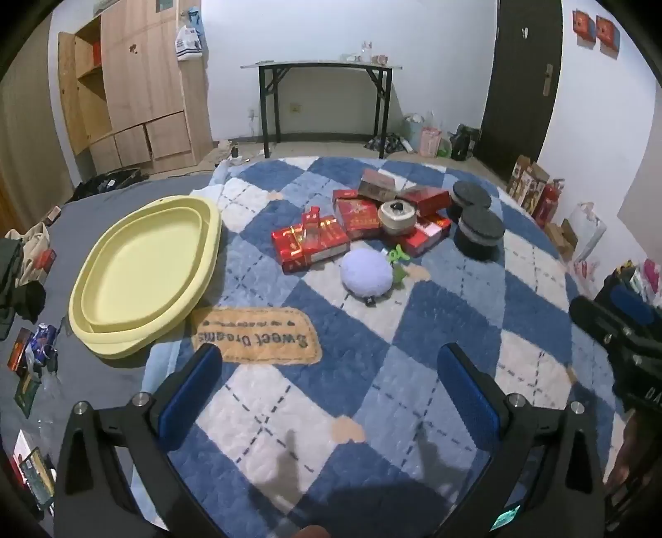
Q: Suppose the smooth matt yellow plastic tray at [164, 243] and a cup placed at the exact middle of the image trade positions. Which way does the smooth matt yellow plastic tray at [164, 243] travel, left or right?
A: right
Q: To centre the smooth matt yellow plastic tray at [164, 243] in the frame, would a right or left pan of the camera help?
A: left
